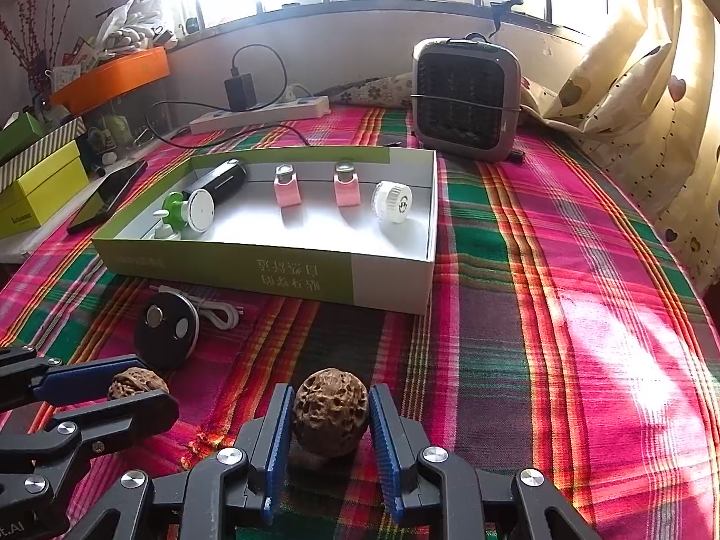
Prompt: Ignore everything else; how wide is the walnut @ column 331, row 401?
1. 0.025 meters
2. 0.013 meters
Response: 1

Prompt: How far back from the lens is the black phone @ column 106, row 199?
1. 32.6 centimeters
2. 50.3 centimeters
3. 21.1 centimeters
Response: 1

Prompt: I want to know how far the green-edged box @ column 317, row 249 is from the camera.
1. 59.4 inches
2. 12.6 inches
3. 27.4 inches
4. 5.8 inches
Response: 4

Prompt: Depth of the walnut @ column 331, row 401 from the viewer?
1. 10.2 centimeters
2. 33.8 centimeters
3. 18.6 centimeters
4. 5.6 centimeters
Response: 1

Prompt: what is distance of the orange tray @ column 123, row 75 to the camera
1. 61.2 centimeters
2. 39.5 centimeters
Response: 2

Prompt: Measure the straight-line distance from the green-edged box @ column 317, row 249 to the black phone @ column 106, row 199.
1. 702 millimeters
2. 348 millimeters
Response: 2

